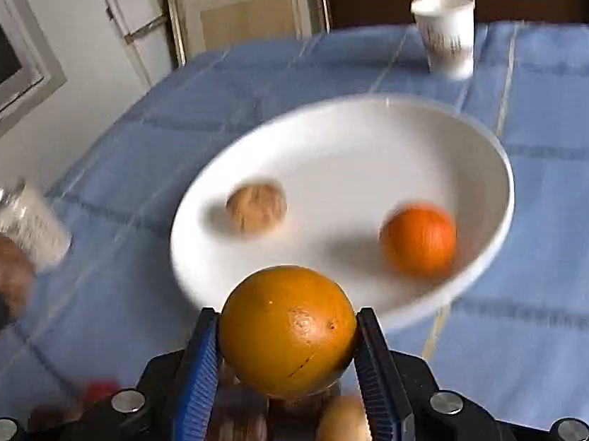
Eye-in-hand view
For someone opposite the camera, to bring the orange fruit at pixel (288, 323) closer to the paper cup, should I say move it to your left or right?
left
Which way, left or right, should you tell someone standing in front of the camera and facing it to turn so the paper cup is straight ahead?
left
